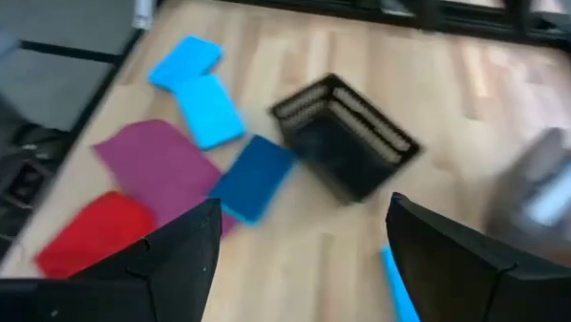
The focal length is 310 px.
Say how far the black basket @ 348,135 is from pixel 474,262. (Unit: m) Return JSON.

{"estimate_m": 0.364}

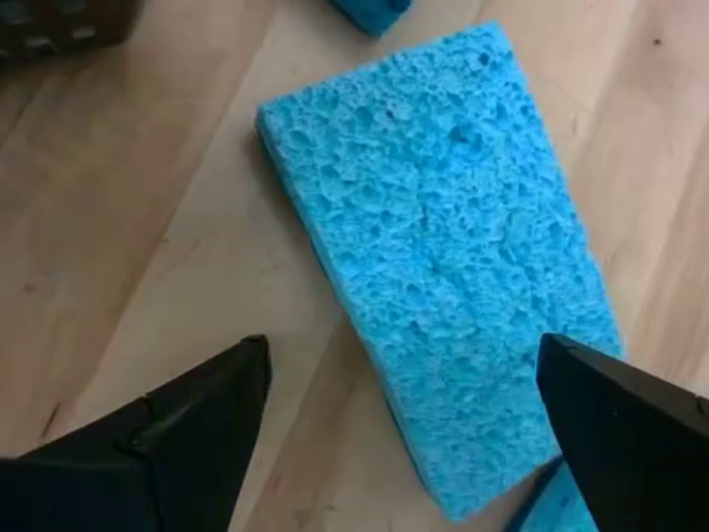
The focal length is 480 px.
Say how far pixel 352,189 is from pixel 42,151. (Unit: m) Return JSON.

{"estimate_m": 0.055}

